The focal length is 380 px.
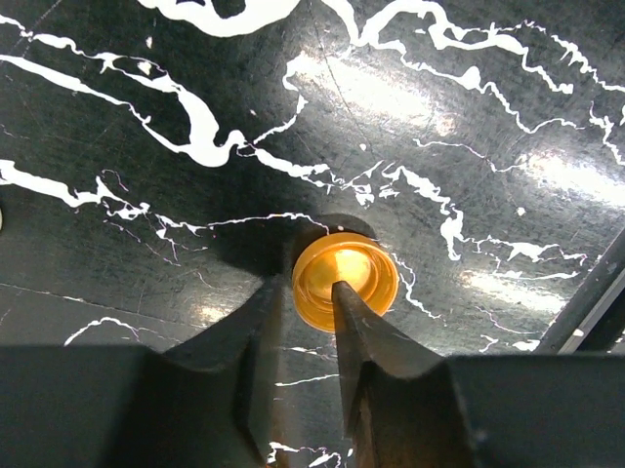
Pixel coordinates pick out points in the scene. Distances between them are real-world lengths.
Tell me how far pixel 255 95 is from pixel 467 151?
0.08 meters

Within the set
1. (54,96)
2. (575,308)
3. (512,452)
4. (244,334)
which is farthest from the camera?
(575,308)

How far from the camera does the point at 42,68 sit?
0.363ft

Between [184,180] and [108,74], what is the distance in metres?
0.04

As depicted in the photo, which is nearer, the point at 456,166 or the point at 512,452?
the point at 512,452

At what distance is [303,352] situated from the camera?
171mm

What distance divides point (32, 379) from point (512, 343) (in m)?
0.20

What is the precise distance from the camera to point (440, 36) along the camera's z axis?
0.404ft

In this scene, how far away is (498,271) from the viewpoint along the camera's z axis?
16.8cm

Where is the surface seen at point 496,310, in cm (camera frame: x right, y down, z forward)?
(8.6, 3.4, 17.8)

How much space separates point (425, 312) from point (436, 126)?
0.08 m

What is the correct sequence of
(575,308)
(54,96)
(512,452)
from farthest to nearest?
(575,308)
(54,96)
(512,452)

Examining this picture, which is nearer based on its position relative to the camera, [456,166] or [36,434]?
[36,434]

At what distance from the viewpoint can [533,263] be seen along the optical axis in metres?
0.17

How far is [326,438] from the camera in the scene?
0.650 ft

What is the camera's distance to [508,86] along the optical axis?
5.24 inches

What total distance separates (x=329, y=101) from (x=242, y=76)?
2.9 cm

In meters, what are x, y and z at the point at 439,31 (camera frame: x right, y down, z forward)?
(0.041, -0.067, 0.122)

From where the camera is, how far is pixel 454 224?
6.07 inches

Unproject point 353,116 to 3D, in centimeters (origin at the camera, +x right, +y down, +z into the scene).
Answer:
(1.3, -4.1, 13.0)

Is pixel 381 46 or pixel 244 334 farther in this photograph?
pixel 381 46

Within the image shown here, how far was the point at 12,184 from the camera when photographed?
0.12 metres

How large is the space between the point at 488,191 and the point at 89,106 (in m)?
0.14
